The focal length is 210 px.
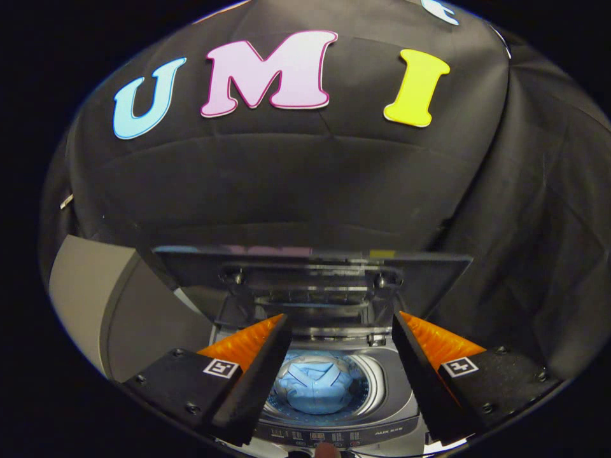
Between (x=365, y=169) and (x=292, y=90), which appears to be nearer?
(x=292, y=90)

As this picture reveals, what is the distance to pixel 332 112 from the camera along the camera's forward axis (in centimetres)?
48.3

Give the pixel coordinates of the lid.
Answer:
[313, 271]

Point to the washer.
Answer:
[377,407]

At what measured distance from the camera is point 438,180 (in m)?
0.637

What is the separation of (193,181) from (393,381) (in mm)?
804

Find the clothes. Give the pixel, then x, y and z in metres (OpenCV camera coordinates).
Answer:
(317, 387), at (0.005, 0.558, 0.467)

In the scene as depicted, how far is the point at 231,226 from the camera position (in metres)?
0.740

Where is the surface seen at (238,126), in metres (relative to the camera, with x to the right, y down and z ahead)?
(-0.199, -0.322, 0.497)

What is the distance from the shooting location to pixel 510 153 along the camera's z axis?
399 millimetres

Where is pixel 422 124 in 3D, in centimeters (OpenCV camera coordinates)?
(33.6, -37.7, 49.1)

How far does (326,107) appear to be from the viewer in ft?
1.549

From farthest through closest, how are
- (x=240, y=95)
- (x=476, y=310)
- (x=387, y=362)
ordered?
(x=476, y=310) → (x=240, y=95) → (x=387, y=362)

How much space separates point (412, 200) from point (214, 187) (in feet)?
2.295

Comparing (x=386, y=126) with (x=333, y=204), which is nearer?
(x=386, y=126)

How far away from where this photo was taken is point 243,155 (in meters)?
0.562

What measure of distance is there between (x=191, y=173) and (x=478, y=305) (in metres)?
1.155

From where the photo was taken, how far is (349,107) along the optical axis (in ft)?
1.545

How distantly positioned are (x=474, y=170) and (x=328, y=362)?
3.190 feet

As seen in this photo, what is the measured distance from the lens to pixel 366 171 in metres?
0.618
